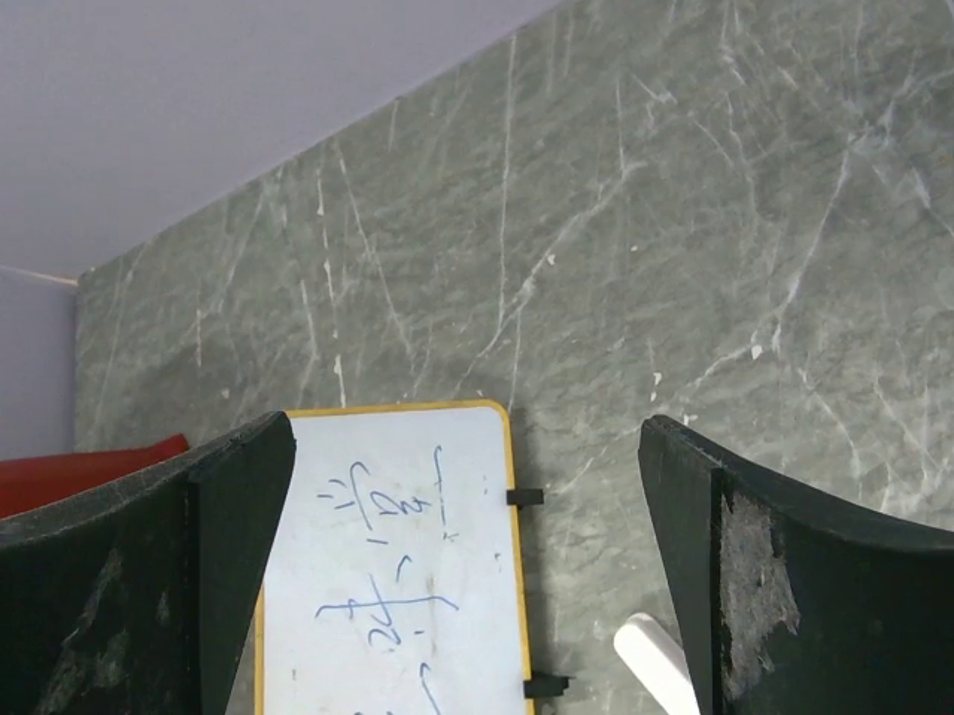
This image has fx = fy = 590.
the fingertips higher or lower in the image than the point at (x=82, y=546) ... higher
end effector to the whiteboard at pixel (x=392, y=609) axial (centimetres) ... 6
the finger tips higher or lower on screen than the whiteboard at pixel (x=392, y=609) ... higher
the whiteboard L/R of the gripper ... left
